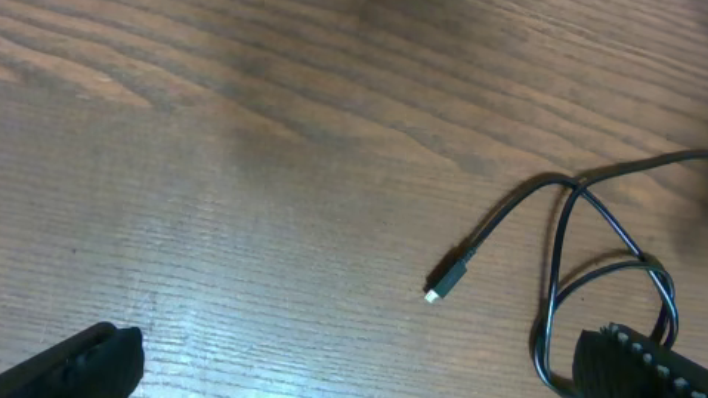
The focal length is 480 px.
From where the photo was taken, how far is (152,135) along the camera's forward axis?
23.6 cm

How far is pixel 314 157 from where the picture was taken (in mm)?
249

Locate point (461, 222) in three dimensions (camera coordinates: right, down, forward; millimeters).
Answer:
(59, 13, 263)

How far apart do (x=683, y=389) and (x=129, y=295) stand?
230mm

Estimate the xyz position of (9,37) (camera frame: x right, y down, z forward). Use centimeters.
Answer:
(-16.2, -7.6, 22.4)

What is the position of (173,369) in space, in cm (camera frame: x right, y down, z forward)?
(-8.9, 8.4, 24.1)

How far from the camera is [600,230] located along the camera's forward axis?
0.277 metres

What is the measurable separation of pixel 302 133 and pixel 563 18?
0.540 feet

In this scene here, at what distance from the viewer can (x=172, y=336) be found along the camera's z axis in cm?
24.0

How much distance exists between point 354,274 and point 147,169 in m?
0.116

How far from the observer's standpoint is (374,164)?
0.254 meters

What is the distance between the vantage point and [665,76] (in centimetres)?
28.1

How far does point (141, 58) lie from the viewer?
0.766 ft

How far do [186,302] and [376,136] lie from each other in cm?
12.7

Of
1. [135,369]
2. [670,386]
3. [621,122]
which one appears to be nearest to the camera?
[670,386]

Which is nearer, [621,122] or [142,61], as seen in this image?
[142,61]

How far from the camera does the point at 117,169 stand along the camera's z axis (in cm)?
23.3

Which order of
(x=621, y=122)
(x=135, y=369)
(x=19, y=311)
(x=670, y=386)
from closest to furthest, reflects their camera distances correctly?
(x=670, y=386) < (x=135, y=369) < (x=19, y=311) < (x=621, y=122)

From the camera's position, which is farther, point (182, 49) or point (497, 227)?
point (497, 227)

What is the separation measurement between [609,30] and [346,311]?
221mm

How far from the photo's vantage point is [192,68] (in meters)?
0.238

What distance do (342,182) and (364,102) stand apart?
4.4 centimetres

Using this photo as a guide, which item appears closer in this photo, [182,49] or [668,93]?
[182,49]
